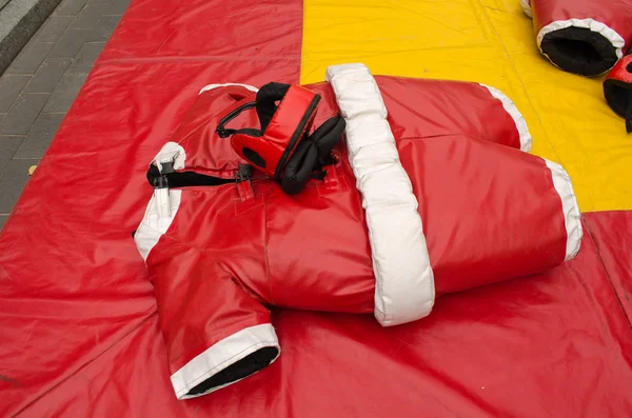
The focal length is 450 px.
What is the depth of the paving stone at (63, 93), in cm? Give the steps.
Edge pixels: (44, 111), (87, 74)
Physical size ≈ 27.9 cm
Size in the image = √((87 − 44)² + (111 − 74)²) = 57 px
Depth = focal length × physical size / size in the image = 450 × 27.9 / 57 = 220.3 cm
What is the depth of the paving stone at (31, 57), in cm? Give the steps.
Edge pixels: (2, 70), (53, 43)
Physical size ≈ 31.5 cm
Size in the image = √((53 − 2)² + (70 − 43)²) = 58 px
Depth = focal length × physical size / size in the image = 450 × 31.5 / 58 = 244.4 cm
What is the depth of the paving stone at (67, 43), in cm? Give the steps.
Edge pixels: (51, 56), (89, 30)
Physical size ≈ 25.4 cm
Size in the image = √((89 − 51)² + (56 − 30)²) = 46 px
Depth = focal length × physical size / size in the image = 450 × 25.4 / 46 = 248.5 cm
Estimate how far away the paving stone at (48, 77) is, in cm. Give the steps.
Edge pixels: (25, 87), (70, 58)
Physical size ≈ 27.5 cm
Size in the image = √((70 − 25)² + (87 − 58)²) = 54 px
Depth = focal length × physical size / size in the image = 450 × 27.5 / 54 = 229.2 cm
